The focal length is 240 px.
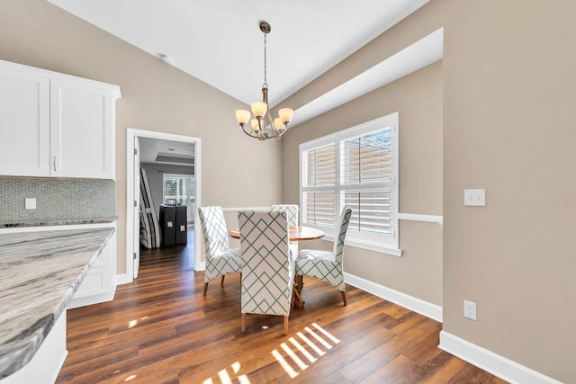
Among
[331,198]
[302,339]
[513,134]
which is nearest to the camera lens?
[513,134]

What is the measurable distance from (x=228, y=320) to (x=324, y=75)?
290cm

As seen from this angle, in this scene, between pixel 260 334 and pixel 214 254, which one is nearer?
pixel 260 334

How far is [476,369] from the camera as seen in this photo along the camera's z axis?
5.34 ft

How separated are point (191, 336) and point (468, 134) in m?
2.63

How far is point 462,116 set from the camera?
1764mm

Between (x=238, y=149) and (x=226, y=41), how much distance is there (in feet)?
5.49

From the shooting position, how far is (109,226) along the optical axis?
263 centimetres

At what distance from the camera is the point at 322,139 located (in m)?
3.68

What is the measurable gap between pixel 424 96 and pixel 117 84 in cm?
361

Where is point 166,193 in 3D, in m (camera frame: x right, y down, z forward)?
(-4.15, 0.06, 8.30)

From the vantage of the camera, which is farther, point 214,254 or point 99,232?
point 214,254

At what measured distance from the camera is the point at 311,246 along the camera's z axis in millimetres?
3994

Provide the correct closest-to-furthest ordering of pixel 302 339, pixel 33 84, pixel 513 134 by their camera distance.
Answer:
1. pixel 513 134
2. pixel 302 339
3. pixel 33 84

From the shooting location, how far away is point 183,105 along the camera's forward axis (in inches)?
142

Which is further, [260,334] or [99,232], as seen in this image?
[260,334]

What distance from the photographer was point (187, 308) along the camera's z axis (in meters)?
2.47

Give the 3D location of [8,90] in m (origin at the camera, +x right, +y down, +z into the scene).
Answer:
(-2.57, -0.94, 2.23)

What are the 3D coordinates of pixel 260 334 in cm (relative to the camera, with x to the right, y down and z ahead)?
(-23, 119, 203)

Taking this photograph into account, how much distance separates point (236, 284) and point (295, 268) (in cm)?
100

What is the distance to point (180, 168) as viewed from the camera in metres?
8.42

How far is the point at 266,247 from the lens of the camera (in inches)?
78.2

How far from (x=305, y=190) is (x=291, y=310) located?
2036 mm
